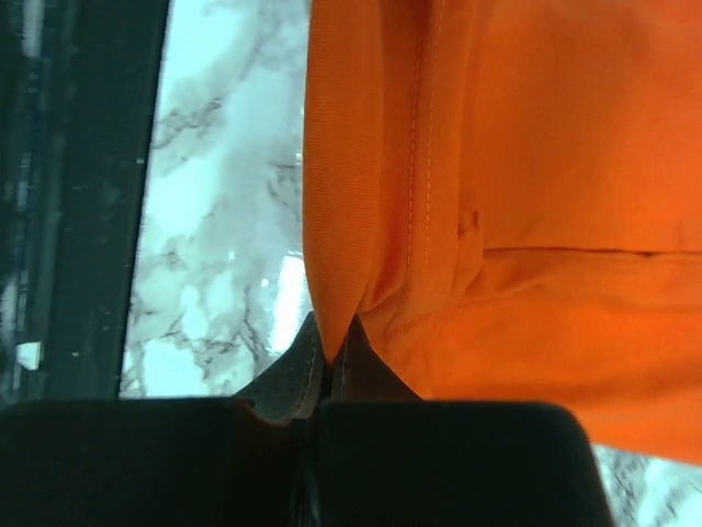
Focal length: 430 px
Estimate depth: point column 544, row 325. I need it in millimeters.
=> Depth: 185mm.
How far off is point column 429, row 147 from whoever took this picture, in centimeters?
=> Point column 429, row 147 sits about 16.4cm away.
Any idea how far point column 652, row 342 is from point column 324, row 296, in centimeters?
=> It's about 16.0cm.
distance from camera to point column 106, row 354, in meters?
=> The depth is 0.228m.
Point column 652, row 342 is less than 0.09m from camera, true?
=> no
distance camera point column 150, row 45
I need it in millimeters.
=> I'd estimate 206mm.
